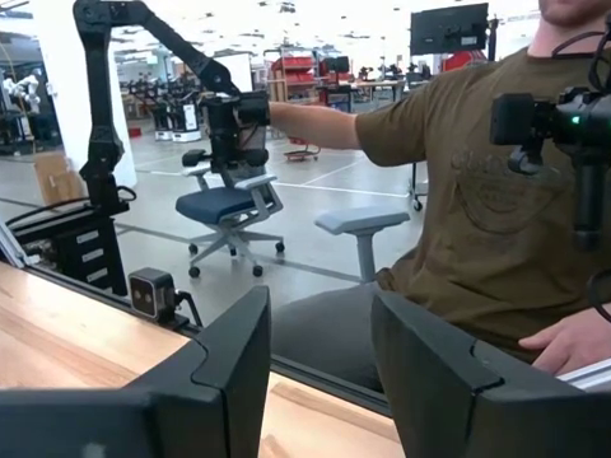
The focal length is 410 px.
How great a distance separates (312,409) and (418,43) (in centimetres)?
323.7

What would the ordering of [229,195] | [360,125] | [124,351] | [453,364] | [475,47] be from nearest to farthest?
[453,364], [124,351], [360,125], [229,195], [475,47]

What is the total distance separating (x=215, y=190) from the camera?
2.698m

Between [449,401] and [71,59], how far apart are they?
4.122 m

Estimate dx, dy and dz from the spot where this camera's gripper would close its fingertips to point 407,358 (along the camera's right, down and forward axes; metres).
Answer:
(0.016, 0.006, -0.027)

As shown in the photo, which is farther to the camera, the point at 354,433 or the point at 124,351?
the point at 124,351

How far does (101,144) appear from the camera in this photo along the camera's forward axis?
77.7cm

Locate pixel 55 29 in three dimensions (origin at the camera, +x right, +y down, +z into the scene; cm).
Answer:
(-207.1, -165.0, 328.5)

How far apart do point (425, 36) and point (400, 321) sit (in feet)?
11.162

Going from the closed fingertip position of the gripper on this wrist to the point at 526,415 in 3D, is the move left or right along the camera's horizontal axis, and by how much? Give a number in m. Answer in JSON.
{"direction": "right", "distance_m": 0.022}

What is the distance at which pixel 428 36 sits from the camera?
305.6 cm

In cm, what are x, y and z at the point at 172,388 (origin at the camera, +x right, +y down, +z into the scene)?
(-1.9, 2.2, 5.7)

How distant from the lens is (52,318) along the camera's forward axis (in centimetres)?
46.4

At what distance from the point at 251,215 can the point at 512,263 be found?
2204mm

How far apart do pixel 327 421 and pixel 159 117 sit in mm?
5082

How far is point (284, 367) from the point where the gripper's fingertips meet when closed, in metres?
0.279

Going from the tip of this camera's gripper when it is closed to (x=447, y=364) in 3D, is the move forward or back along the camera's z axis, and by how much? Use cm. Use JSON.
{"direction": "back", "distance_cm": 4.2}

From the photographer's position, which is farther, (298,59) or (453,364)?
(298,59)

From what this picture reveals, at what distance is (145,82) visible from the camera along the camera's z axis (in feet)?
15.435

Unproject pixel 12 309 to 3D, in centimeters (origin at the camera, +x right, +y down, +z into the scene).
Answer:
(-36.4, 10.0, 48.7)

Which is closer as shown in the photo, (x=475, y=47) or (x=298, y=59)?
(x=475, y=47)

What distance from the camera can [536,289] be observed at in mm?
528

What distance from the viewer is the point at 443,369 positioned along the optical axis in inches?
2.72

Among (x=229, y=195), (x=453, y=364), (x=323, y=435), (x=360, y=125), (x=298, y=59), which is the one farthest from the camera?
(x=298, y=59)

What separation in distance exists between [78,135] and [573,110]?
3.937 m

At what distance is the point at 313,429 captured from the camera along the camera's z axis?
0.300 meters

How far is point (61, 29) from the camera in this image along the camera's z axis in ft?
10.813
